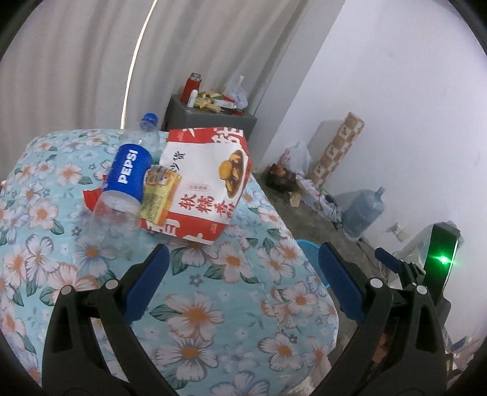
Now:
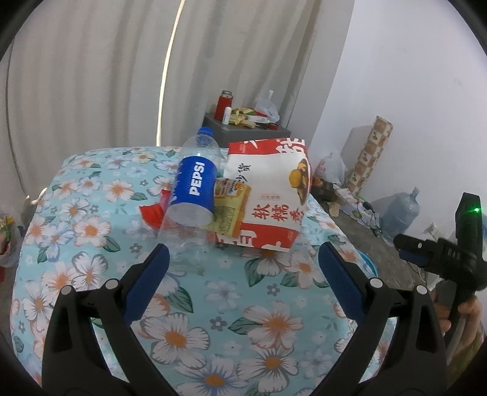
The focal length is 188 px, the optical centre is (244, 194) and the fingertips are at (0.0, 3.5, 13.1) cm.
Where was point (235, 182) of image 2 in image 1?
[166, 171]
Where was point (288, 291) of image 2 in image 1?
[211, 284]
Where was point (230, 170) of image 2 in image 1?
[166, 157]
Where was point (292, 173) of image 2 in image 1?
[223, 164]
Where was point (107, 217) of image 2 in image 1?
[56, 201]
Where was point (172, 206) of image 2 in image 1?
[103, 193]
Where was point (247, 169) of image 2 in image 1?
[181, 158]
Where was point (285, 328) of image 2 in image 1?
[205, 320]
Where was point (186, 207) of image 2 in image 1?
[114, 194]
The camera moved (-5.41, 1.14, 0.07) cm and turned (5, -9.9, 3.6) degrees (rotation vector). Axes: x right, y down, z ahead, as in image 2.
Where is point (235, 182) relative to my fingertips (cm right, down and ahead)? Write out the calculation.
Same point in image 1: (166, 171)
Lens distortion: too large to triangulate
Depth by eye ≈ 26.6 cm
Right of the camera = (x - centre x) × depth / focal length = (235 - 244) × 26.6 / 188 = -1.3 cm
Down from the camera = (y - centre y) × depth / focal length = (182 - 194) × 26.6 / 188 = -1.7 cm
From the fingertips = (right, down, depth) - fingertips = (-1.3, -1.7, 26.6) - (0.0, 3.5, 13.1) = (-1.3, -5.2, 13.5) cm
Would the fingertips close on that exact spot? no
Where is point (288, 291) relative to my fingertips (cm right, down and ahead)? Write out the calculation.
Same point in image 1: (211, 284)
Lens distortion: too large to triangulate
Depth by eye ≈ 21.6 cm
Right of the camera ≈ 5.8 cm
Down from the camera ≈ 12.7 cm
From the fingertips = (right, down, depth) - fingertips = (5.8, 12.7, 21.6) - (0.0, 3.5, 13.1) = (5.8, 9.2, 8.5) cm
Would the fingertips close on that exact spot? no
